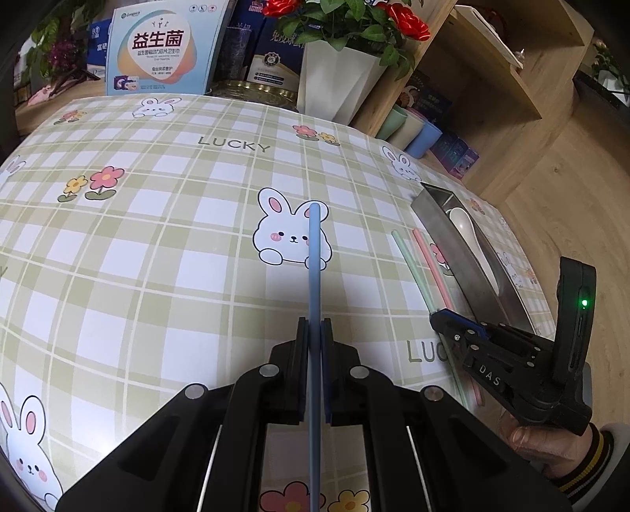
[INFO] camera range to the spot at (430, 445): 5 centimeters
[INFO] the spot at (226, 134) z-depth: 28 centimeters
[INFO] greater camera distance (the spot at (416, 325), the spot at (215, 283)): The spot at (416, 325)
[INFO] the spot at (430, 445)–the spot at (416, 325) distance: 17 centimeters
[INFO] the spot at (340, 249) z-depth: 23 centimeters
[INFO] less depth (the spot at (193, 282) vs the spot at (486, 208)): The spot at (193, 282)
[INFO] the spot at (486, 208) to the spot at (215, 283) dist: 71 centimeters
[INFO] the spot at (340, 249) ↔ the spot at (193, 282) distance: 13 centimeters
